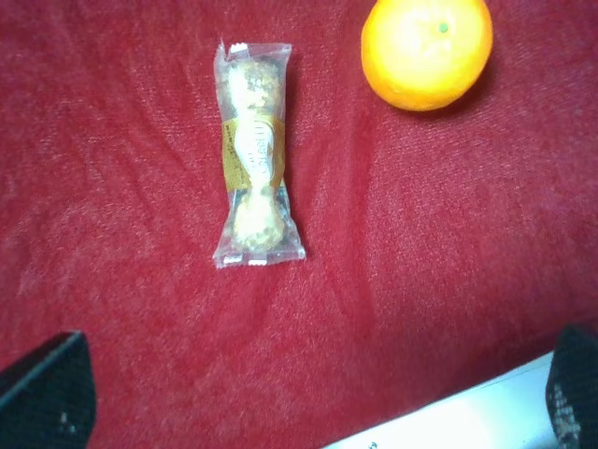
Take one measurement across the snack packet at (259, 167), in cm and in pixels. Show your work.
Physical size ~ 13.4 cm
Endpoints: (259, 44), (259, 265)
Size in the image = 265 - 44 = 221 px
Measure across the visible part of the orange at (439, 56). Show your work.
Physical size ~ 7.3 cm
Endpoints: (361, 56), (489, 56)
Size in the image = 489 - 361 = 128 px
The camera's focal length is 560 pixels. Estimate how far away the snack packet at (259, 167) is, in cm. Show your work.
Distance from the camera = focal length * physical size / size in the image = 560 * 13.4 / 221 = 34.0 cm
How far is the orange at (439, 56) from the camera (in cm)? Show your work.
Distance from the camera = focal length * physical size / size in the image = 560 * 7.3 / 128 = 31.9 cm
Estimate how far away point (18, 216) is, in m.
0.35
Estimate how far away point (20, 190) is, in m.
0.35
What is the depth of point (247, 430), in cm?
37.1
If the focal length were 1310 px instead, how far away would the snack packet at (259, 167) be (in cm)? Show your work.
Distance from the camera = focal length * physical size / size in the image = 1310 * 13.4 / 221 = 79.4 cm
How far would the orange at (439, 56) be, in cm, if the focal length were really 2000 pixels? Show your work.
Distance from the camera = focal length * physical size / size in the image = 2000 * 7.3 / 128 = 114.1 cm
